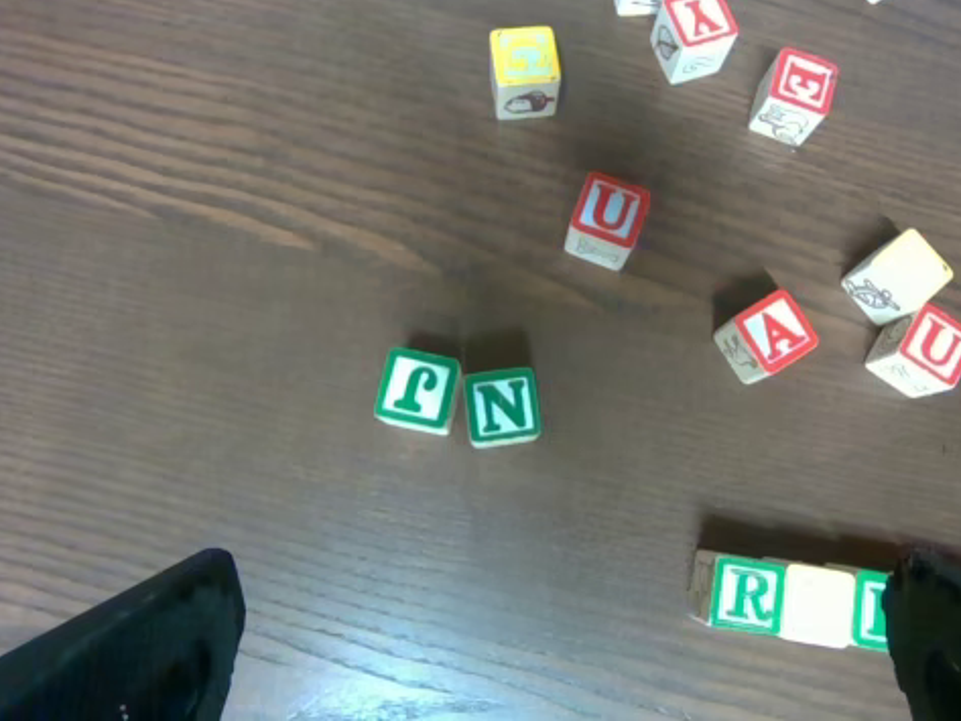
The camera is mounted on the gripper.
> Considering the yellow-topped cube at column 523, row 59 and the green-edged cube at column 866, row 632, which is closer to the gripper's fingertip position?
the green-edged cube
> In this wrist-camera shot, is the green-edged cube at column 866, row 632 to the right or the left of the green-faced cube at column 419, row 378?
right
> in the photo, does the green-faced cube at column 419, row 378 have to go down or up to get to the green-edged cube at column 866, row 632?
down
